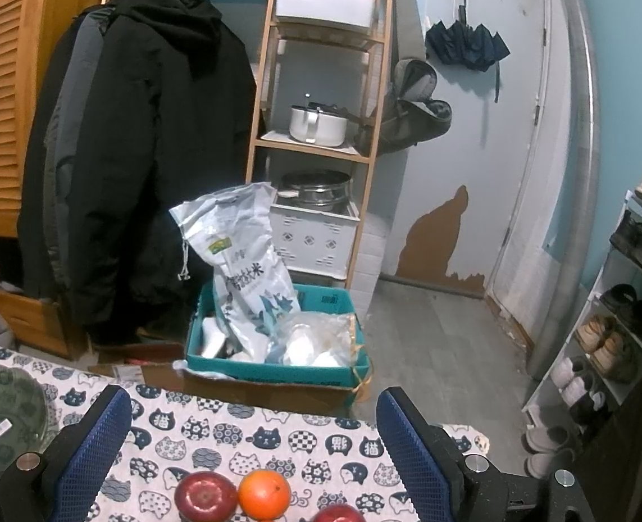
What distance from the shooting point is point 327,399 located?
25.88 inches

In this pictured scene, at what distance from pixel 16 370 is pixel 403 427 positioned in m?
0.60

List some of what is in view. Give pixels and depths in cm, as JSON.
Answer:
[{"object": "cat-print tablecloth", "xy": [214, 436], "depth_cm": 41.4}]

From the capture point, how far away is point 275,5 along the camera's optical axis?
0.67 meters

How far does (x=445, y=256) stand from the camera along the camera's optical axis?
1781 millimetres

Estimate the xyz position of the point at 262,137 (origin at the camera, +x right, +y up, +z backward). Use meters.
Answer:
(-0.131, 0.301, -0.798)

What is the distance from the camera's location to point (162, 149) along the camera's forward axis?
0.60 metres

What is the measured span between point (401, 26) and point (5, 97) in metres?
1.01

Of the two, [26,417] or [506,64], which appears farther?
[506,64]

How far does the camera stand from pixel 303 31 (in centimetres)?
76.9

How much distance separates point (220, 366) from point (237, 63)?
0.79 metres

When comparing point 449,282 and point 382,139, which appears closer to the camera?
point 382,139

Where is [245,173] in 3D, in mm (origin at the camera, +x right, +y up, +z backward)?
(-179, 219, -827)

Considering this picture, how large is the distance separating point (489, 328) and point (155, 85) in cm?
170.6

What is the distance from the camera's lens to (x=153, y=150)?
598mm

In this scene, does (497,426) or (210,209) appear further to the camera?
(497,426)

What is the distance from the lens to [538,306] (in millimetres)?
1489

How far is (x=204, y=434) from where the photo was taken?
1.354ft
